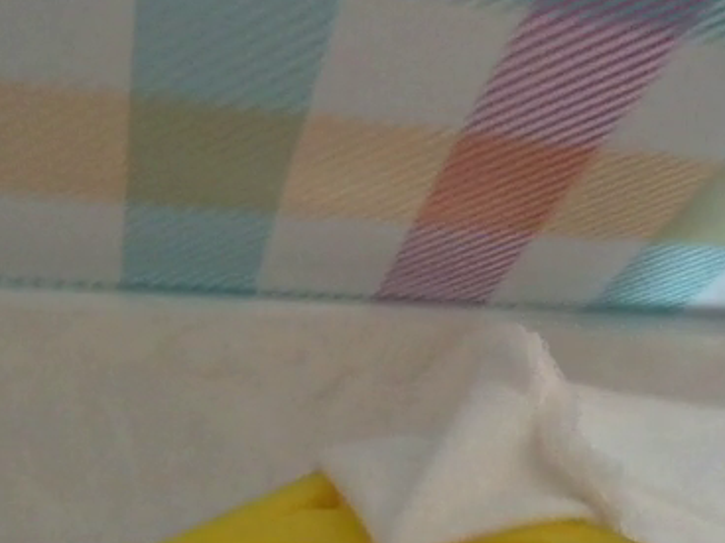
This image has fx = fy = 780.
Query: Is distance camera to the t-shirt located at 489,463 smaller than 10 centimeters? Reply YES or NO.
Result: YES.
Query: is the surface at 477,67 further away than 60 centimeters from cam
Reply YES or NO.
Result: NO.
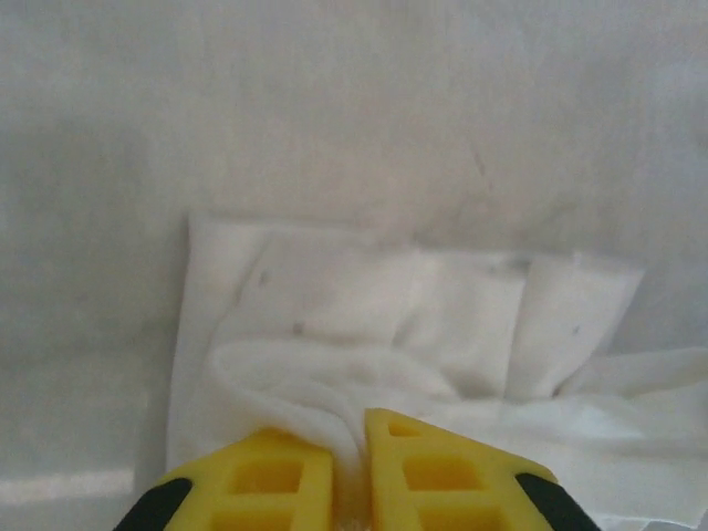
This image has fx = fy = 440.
Query: Is distance camera to the shirt located at 358,319 smaller than 20 centimeters? Reply YES or NO.
Result: YES.
Query: is the surface at 257,136 further away than 30 centimeters from cam
Reply YES or NO.
Result: NO.
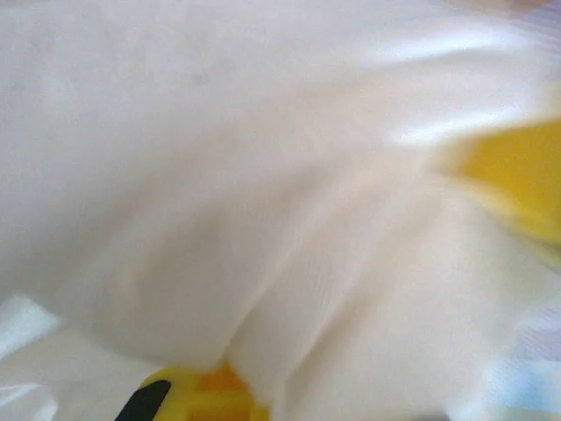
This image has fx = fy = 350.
Query: Is distance camera to the surface at 189,386 smaller than 11 centimeters? Reply YES or NO.
Result: YES.
Query: is the surface at 196,393 further away than 8 centimeters from cam
Reply YES or NO.
Result: NO.
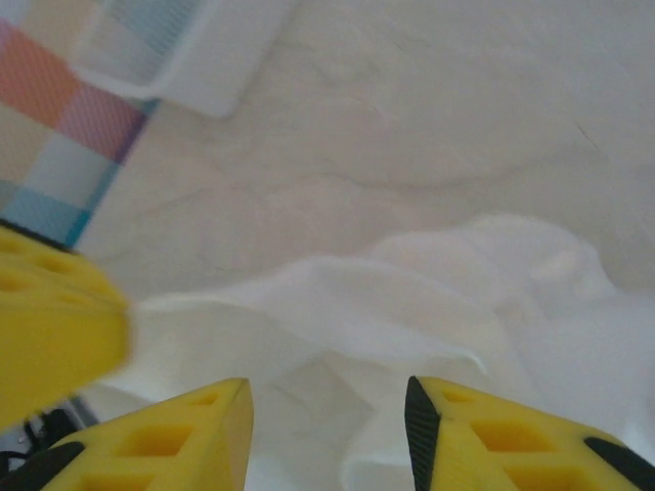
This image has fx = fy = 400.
Query: Is distance camera to the surface at 138,417 smaller than 3.4 centimeters? Reply YES or NO.
Result: NO.
Query: is the surface at 376,23 further away than 95 centimeters from cam
Reply YES or NO.
Result: NO.
